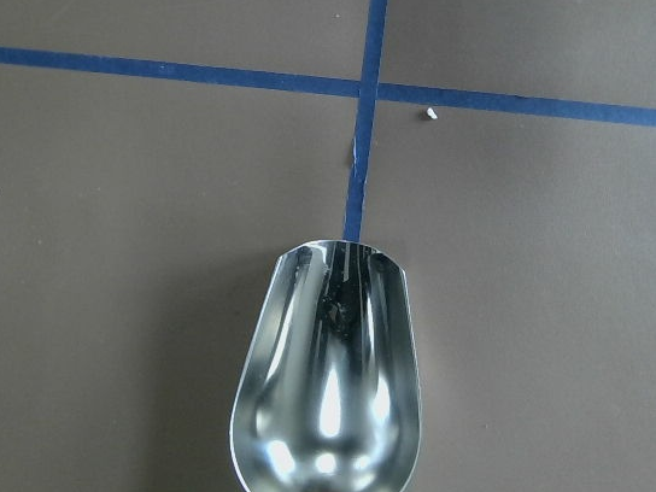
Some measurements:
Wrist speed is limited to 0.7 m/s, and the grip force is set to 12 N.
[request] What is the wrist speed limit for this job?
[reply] The wrist speed limit is 0.7 m/s.
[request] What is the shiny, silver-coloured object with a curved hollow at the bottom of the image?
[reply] It is a metal scoop.
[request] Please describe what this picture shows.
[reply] A shiny, rounded scoop is held above a plain grey-brown surface marked with crossing strips of tape, with a tiny pale fragment lying nearby.
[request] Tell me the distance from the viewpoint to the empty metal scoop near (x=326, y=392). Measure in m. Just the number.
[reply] 0.30
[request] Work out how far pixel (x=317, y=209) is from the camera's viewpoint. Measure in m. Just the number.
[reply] 0.33
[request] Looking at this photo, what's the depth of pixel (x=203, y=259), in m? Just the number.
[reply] 0.33
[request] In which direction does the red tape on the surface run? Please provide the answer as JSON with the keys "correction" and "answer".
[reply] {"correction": "The tape is blue, not red.", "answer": "One strip runs roughly left to right and another crosses it, running roughly from the top toward the bottom of the view."}
